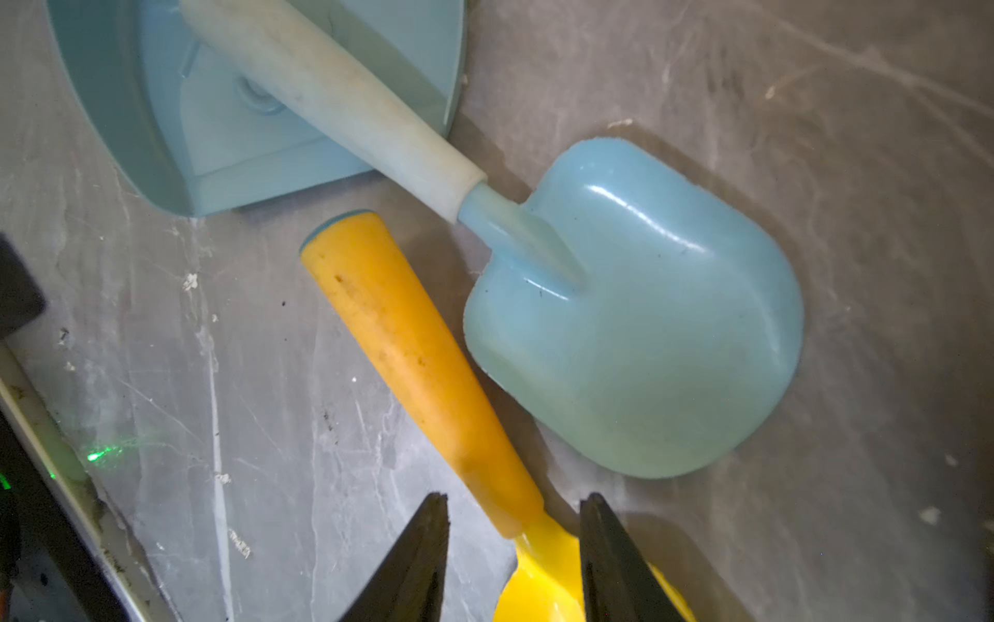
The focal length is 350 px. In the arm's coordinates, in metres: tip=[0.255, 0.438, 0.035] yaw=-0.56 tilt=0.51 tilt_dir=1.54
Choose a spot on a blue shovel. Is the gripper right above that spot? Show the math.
Blue shovel: at (633, 324)
Going straight down, the gripper lands at: (520, 487)
Offset right in the picture ≈ 0.033 m
Offset up in the picture ≈ 0.048 m
Picture right, in the arm's axes = (cos(yaw), sin(yaw)) = (cos(-0.56), sin(-0.56)) = (0.847, -0.531)
Picture up, in the arm's axes = (-sin(yaw), cos(yaw)) = (0.531, 0.847)
Move = offset right × picture right + offset up × picture up = 0.033 × (0.847, -0.531) + 0.048 × (0.531, 0.847) = (0.053, 0.023) m
Goal = tip + move = (0.255, 0.438) + (0.053, 0.023) = (0.308, 0.461) m
Distance to move = √(0.053² + 0.023²) = 0.058 m
Lined up (within 0.02 m)? 0.058 ≥ 0.02, so no
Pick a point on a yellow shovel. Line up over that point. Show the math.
Yellow shovel: at (418, 366)
Going straight down, the gripper lands at: (520, 487)
Offset right in the picture ≈ -0.028 m
Offset up in the picture ≈ 0.035 m
Picture right, in the arm's axes = (cos(yaw), sin(yaw)) = (cos(-0.56), sin(-0.56)) = (0.847, -0.531)
Picture up, in the arm's axes = (-sin(yaw), cos(yaw)) = (0.531, 0.847)
Move = offset right × picture right + offset up × picture up = -0.028 × (0.847, -0.531) + 0.035 × (0.531, 0.847) = (-0.005, 0.045) m
Goal = tip + move = (0.255, 0.438) + (-0.005, 0.045) = (0.250, 0.483) m
Distance to move = √((-0.005)² + 0.045²) = 0.045 m
Lined up before moving (within 0.02 m)? 0.045 ≥ 0.02, so no
